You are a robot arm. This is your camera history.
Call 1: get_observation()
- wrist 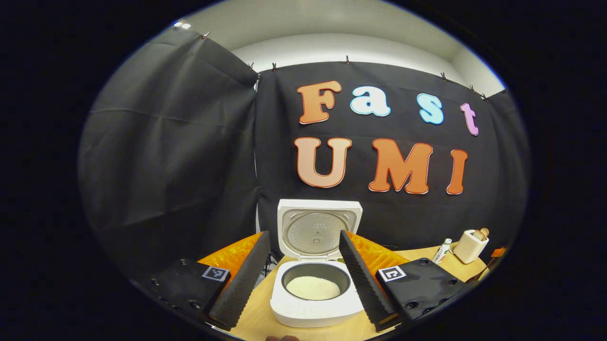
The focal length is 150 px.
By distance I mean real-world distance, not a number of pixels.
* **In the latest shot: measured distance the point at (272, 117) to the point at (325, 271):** 100.8 cm
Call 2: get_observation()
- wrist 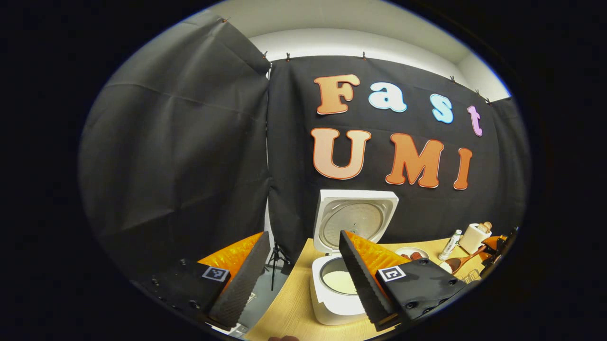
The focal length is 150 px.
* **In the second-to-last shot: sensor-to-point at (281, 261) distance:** 61.3 cm
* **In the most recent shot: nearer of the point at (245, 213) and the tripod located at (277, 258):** the point at (245, 213)
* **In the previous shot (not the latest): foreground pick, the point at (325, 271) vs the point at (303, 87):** the point at (325, 271)
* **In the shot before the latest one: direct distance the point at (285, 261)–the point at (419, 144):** 98.4 cm
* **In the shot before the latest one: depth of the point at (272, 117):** 95.4 cm
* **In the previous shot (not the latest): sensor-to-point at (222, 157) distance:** 69.4 cm
